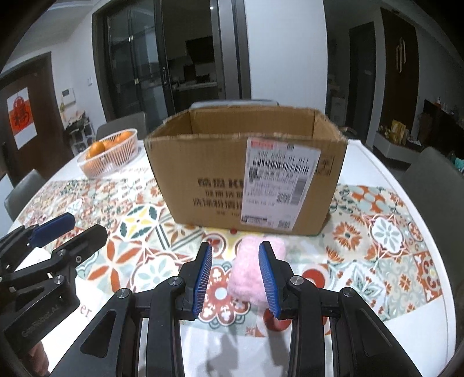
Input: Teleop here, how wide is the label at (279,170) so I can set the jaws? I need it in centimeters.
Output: Approximately 7.3 cm.
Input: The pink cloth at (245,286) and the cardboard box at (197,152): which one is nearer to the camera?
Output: The pink cloth.
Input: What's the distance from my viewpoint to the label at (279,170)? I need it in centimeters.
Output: Approximately 18.0 cm.
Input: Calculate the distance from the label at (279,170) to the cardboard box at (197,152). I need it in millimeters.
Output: Approximately 89 mm.
